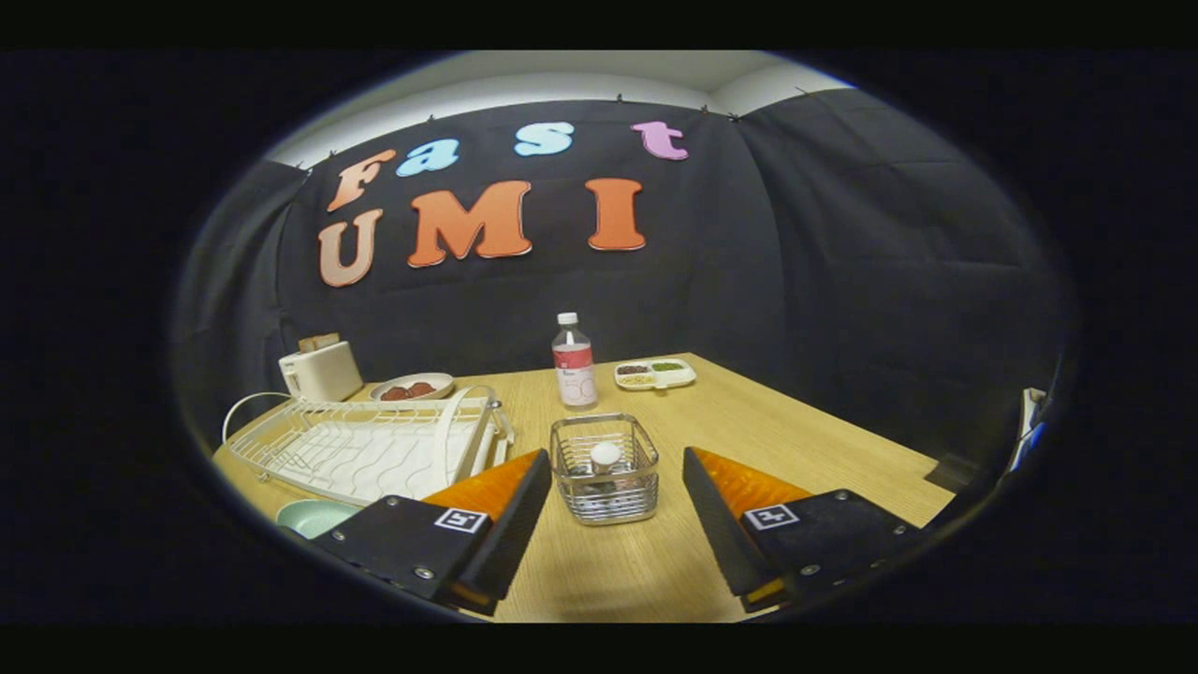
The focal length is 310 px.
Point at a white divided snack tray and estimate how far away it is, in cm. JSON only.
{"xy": [671, 377], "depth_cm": 57.4}
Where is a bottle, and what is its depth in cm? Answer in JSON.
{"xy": [572, 344], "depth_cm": 46.5}
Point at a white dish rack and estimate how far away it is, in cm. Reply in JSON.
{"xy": [359, 452], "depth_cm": 31.9}
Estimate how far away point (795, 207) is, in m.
0.696
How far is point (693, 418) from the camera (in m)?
0.421
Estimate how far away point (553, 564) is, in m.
0.181
